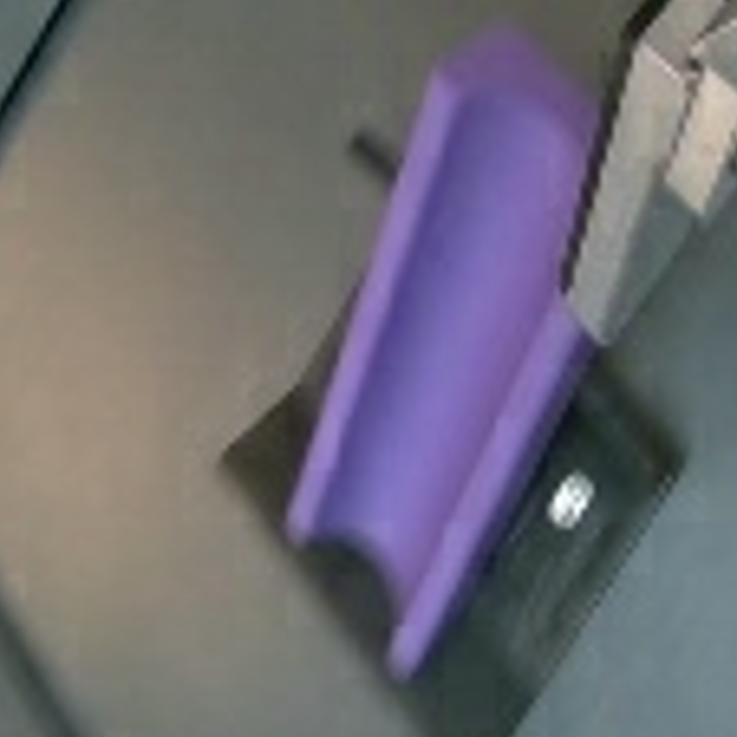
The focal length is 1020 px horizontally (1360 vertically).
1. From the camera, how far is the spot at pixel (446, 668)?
The depth is 35.5 cm.
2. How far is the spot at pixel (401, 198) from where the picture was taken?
27.5 cm or so.
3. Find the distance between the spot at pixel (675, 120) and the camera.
11.7 cm from the camera.
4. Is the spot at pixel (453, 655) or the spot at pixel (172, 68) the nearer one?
The spot at pixel (453, 655) is the nearer one.
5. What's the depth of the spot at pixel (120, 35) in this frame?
Close to 42.8 cm.
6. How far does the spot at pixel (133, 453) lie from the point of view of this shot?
The depth is 42.2 cm.
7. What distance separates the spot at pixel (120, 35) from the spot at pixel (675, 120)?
roughly 35.4 cm
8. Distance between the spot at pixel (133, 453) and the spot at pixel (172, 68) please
It's about 12.2 cm.
